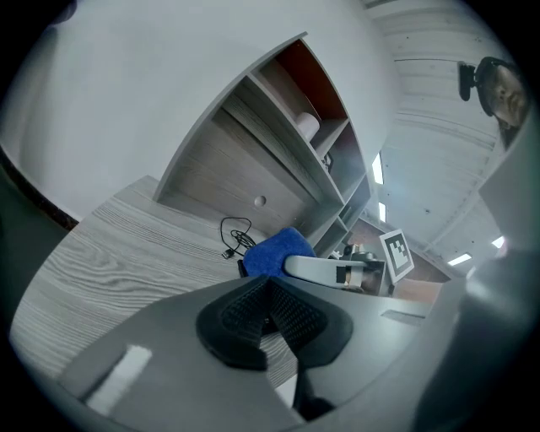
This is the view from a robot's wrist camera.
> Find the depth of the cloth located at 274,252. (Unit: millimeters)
160 millimeters.
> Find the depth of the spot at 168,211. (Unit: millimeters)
231 millimeters.
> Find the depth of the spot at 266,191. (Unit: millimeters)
497 millimeters.
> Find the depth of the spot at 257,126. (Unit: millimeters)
348 millimeters.
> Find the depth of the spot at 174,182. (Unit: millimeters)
325 millimeters.
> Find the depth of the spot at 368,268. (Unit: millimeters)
132 millimeters.
